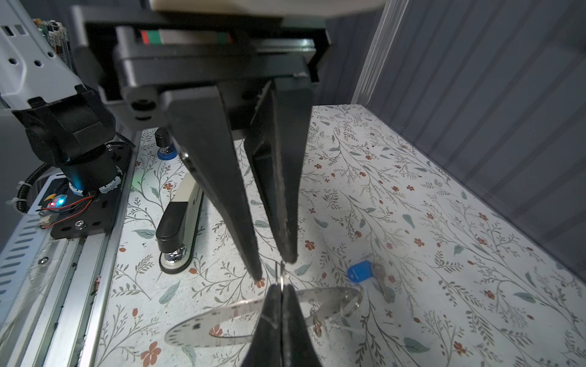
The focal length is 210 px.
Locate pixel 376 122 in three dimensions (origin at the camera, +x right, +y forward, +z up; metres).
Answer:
(0.313, 0.684, 0.174)

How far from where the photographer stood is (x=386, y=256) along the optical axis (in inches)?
13.25

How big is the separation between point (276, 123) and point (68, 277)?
34.9 centimetres

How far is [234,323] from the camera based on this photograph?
0.807 feet

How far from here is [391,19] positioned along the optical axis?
633 millimetres

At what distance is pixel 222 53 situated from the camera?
0.262 ft

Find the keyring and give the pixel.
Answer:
(196, 330)

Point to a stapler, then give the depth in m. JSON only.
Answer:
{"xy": [177, 222], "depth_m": 0.265}

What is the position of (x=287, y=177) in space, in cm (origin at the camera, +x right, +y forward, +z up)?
(0.2, 9.5, 0.0)

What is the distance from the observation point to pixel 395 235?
0.37m

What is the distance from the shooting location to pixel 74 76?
26.3cm

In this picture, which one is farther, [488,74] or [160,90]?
[488,74]

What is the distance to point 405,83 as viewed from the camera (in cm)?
64.5

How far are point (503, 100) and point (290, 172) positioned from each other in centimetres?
60.9

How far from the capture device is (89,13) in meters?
0.07

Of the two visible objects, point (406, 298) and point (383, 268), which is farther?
point (383, 268)

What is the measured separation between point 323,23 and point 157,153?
43.1 centimetres

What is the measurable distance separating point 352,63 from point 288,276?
69.9 cm
